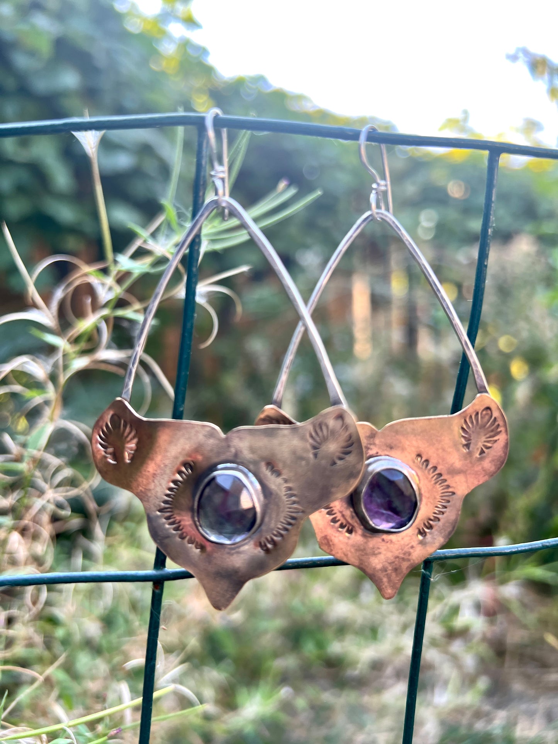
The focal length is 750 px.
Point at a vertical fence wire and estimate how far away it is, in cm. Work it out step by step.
Location: (479, 275)
Edge pixels: (457, 411), (497, 152)
Size in pixels = √((497 − 457)² + (411 − 152)²) = 262 px
Real size ≈ 4.9 cm
Depth = focal length × real size ÷ size in pixels = 750 × 4.9 ÷ 262 = 14.0 cm
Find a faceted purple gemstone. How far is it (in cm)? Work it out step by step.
Location: (226, 508)
Edge pixels: (223, 472), (230, 544)
Size in pixels = √((230 − 223)² + (544 − 472)²) = 72 px
Real size ≈ 1.1 cm
Depth = focal length × real size ÷ size in pixels = 750 × 1.1 ÷ 72 = 11.5 cm
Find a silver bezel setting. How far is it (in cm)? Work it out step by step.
Location: (247, 483)
Edge pixels: (222, 544), (235, 464)
Size in pixels = √((235 − 222)² + (544 − 464)²) = 81 px
Real size ≈ 1.3 cm
Depth = focal length × real size ÷ size in pixels = 750 × 1.3 ÷ 81 = 12.0 cm
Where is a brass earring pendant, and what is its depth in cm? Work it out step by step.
Location: (236, 466)
Edge pixels: (214, 109), (229, 600)
Size in pixels = √((229 − 214)² + (600 − 109)²) = 491 px
Real size ≈ 7.9 cm
Depth = focal length × real size ÷ size in pixels = 750 × 7.9 ÷ 491 = 12.1 cm
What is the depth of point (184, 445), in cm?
12.2
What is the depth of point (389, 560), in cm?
13.2
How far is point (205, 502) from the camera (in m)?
0.121
